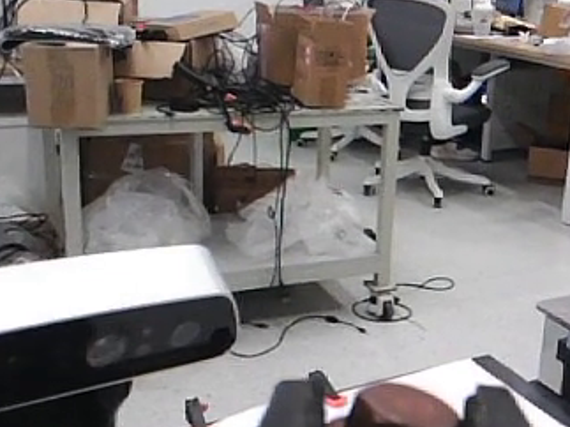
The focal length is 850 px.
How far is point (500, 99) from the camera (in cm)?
507.2
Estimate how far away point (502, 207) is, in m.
4.41
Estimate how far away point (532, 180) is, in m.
4.95
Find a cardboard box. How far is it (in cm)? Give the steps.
Position in the image: (66, 73)
Edge pixels: (67, 43), (67, 126)
Span in the image = 126 - 43 = 83 px
Real span ~ 22.2 cm
Distance from the camera = focal length * real span / span in the image = 850 * 22.2 / 83 = 227.3 cm
